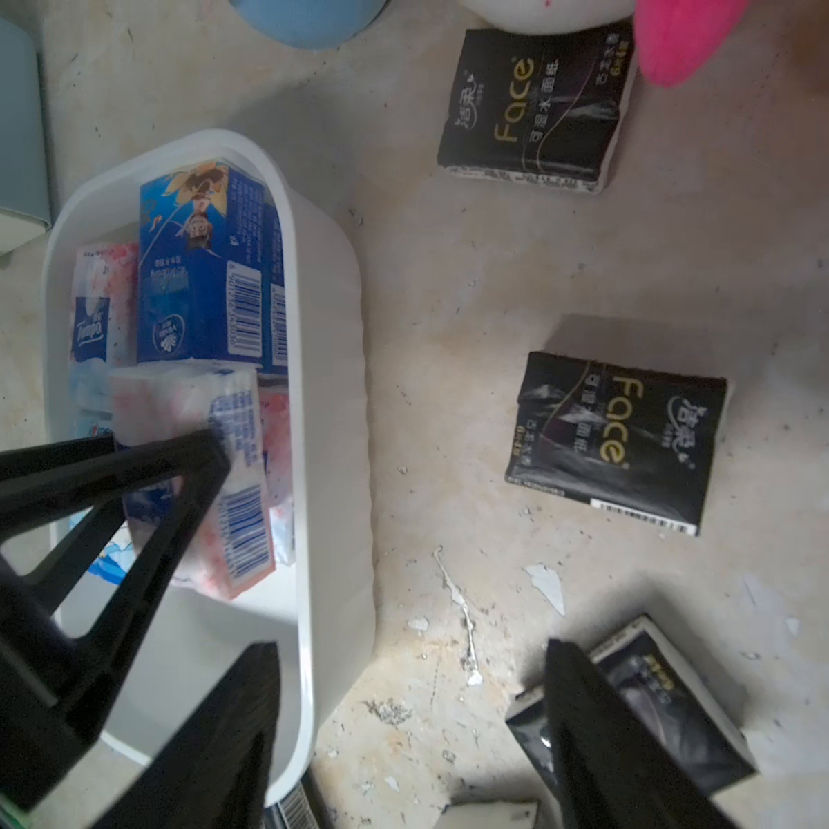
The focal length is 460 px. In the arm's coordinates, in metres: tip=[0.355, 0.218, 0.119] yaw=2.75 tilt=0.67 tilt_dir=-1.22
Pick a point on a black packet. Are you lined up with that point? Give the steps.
Black packet: at (613, 430)
Where the gripper would land if lowered vertically: (517, 544)
Error right in the image ≈ 0.037 m
Error up in the image ≈ 0.044 m
Image right, in the arm's axes = (cos(yaw), sin(yaw)) = (cos(2.75), sin(2.75)) = (-0.924, 0.382)
Image up, in the arm's axes = (-sin(yaw), cos(yaw)) = (-0.382, -0.924)
Move = error right × image right + error up × image up = 0.037 × (-0.924, 0.382) + 0.044 × (-0.382, -0.924) = (-0.051, -0.027) m
New position = tip + move = (0.355, 0.218) + (-0.051, -0.027) = (0.304, 0.191) m
Length of the move = √((-0.051)² + (-0.027)²) = 0.058 m
Lined up (within 0.02 m)? 0.058 ≥ 0.02, so no
